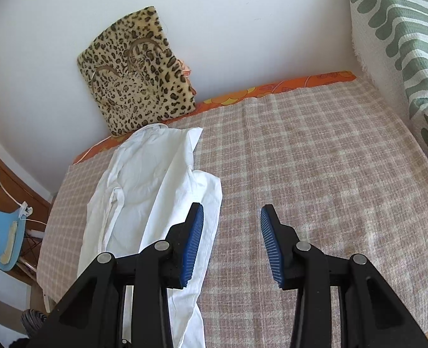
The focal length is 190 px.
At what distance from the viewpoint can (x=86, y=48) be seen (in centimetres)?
46.5

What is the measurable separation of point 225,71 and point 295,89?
22.5cm

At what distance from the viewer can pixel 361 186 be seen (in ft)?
0.781

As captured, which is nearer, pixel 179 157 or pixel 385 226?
pixel 385 226

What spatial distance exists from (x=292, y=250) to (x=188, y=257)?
0.135ft

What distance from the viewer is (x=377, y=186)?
22.3 centimetres

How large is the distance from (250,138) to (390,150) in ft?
0.932

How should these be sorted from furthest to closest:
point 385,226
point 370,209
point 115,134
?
point 115,134, point 370,209, point 385,226

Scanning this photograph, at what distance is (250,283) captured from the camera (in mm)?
227

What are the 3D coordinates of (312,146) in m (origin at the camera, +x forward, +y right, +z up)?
(0.321, 0.179, 0.047)

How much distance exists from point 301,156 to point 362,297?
30.7cm

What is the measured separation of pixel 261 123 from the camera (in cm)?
40.3

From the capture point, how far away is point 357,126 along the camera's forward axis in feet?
0.986

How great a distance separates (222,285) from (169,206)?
165mm

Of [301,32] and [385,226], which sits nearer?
[385,226]

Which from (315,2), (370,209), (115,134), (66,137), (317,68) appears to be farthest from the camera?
(66,137)

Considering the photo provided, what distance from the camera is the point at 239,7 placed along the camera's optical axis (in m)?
0.378

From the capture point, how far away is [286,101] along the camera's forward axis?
0.418 m

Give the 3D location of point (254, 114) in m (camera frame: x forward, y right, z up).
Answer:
(0.432, 0.093, 0.137)

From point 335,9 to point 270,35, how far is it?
0.223 m

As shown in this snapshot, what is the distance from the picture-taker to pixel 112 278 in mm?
53

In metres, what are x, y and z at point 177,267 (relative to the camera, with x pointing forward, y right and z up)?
(0.060, -0.013, -0.032)

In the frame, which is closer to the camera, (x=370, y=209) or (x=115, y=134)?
(x=370, y=209)
